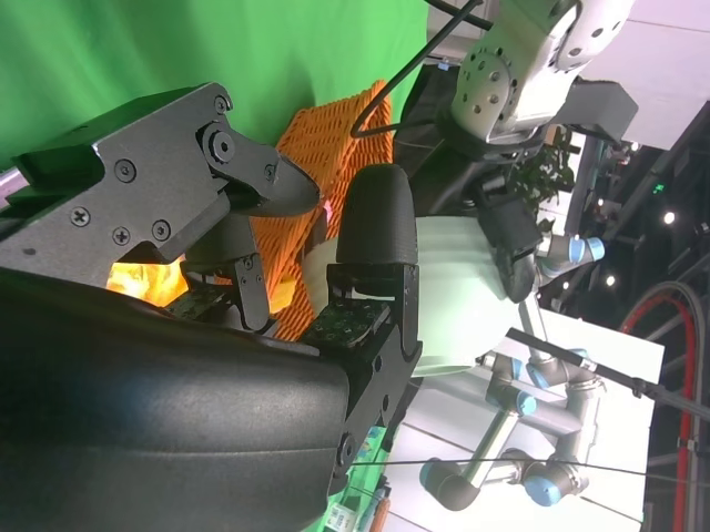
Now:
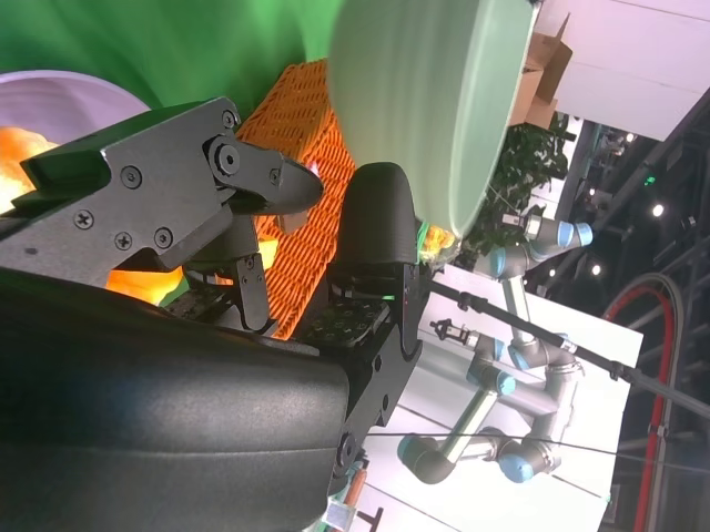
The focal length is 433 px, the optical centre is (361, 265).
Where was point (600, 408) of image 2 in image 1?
[625, 424]
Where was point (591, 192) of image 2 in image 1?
[600, 202]
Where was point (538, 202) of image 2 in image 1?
[547, 215]
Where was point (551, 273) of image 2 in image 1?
[565, 285]
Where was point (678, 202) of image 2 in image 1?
[689, 208]
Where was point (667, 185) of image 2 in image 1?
[676, 192]
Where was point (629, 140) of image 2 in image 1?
[634, 149]
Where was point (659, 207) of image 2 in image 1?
[670, 215]
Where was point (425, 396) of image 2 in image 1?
[445, 419]
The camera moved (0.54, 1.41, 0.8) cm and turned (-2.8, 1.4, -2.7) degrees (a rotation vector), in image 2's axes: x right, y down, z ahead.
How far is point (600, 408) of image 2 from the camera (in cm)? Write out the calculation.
In image 1: (625, 424)
Lens distortion: small
Without the rotation = (625, 424) rotated by (2.8, -1.4, 2.7) degrees = (599, 410)
Shift in y = 410 - 408 = 2 px, too small to triangulate
Estimated depth ≈ 179.5 cm
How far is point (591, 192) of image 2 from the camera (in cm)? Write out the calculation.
In image 1: (600, 202)
Lens distortion: small
Without the rotation = (600, 202) rotated by (2.8, -1.4, 2.7) degrees = (591, 192)
Shift in x = 591 - 591 = 0 px, too small to triangulate
Estimated depth ≈ 469.2 cm
